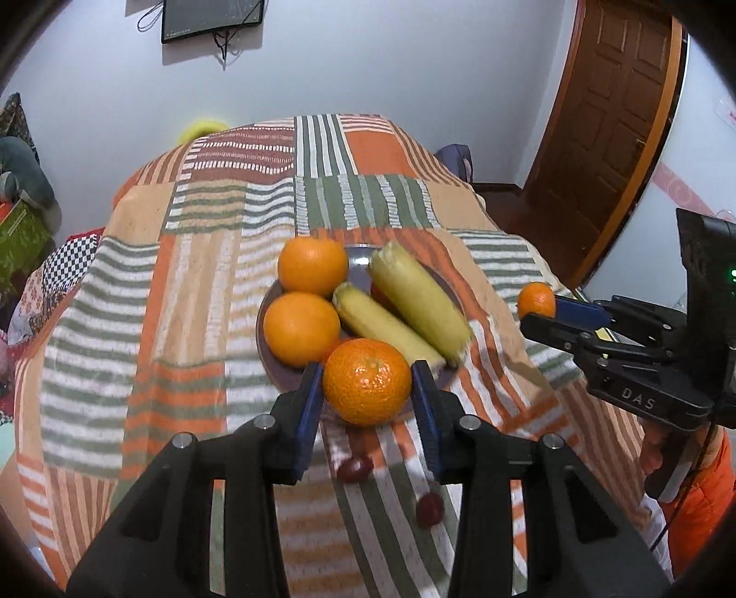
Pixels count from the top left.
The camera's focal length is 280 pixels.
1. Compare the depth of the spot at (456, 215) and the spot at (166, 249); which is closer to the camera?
The spot at (166, 249).
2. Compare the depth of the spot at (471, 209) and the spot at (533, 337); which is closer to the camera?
The spot at (533, 337).
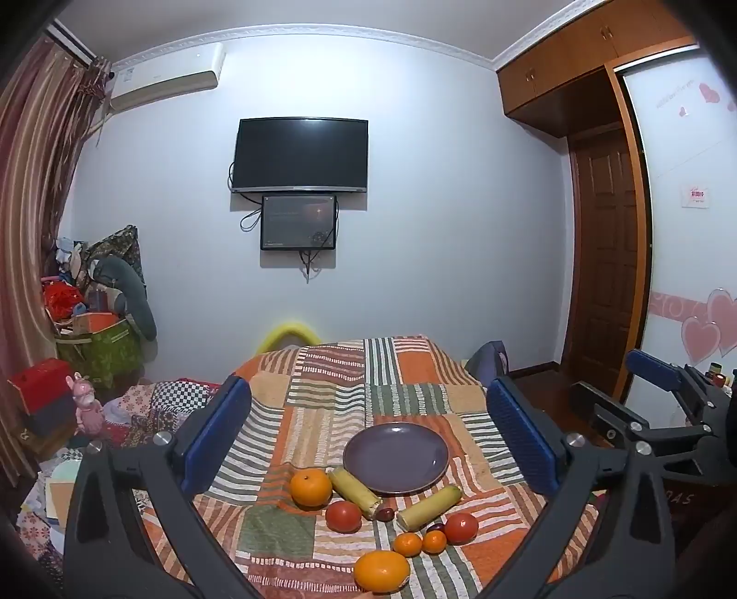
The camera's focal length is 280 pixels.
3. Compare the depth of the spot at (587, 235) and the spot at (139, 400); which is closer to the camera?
The spot at (139, 400).
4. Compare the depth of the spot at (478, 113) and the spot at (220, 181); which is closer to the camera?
The spot at (220, 181).
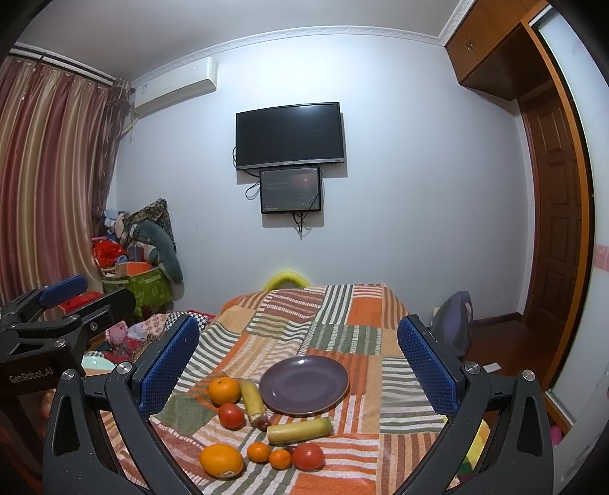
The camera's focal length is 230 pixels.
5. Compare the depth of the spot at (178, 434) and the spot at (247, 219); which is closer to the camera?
The spot at (178, 434).
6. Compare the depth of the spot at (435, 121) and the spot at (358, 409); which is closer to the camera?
The spot at (358, 409).
